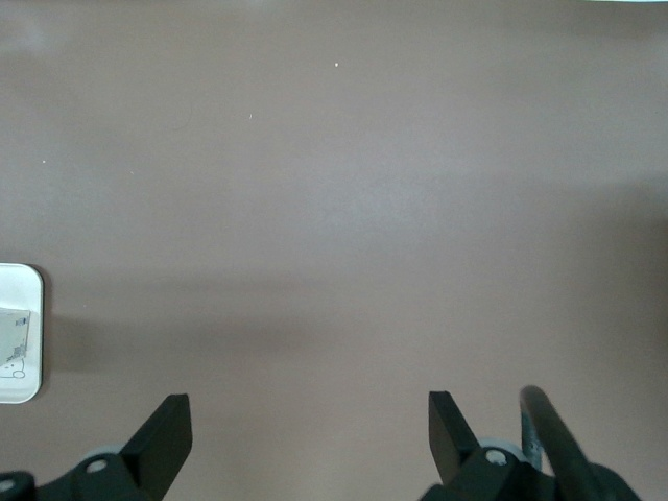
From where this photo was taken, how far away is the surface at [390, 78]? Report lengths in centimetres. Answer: It's about 63.4 centimetres away.
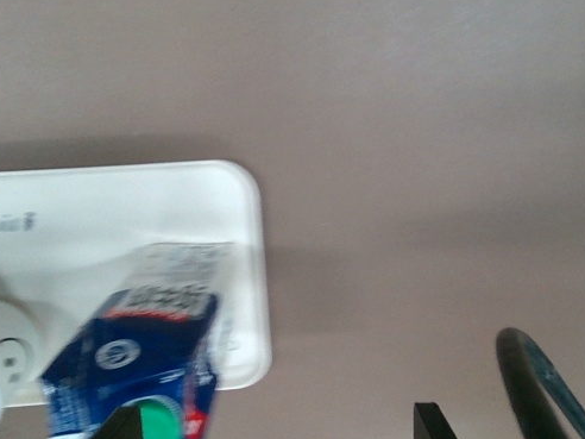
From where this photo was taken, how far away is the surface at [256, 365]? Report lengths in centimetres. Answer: It's about 44.0 centimetres away.
